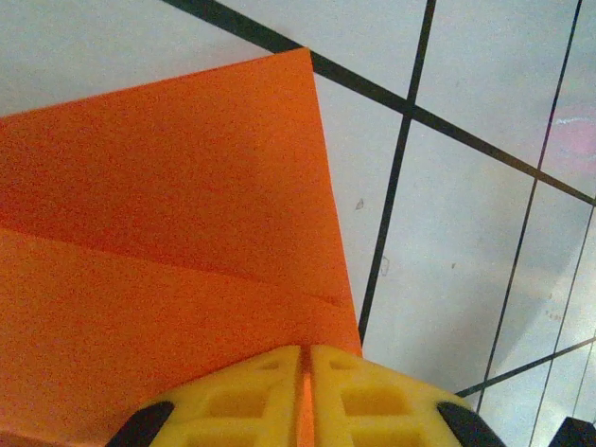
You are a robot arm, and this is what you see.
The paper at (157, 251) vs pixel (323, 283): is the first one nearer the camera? yes
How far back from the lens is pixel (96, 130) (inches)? about 2.2 in
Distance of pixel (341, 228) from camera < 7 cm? no
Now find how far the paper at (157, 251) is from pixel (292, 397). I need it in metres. about 0.035 m
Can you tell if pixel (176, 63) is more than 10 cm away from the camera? no
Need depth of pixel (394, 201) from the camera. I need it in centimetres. about 10.6 cm
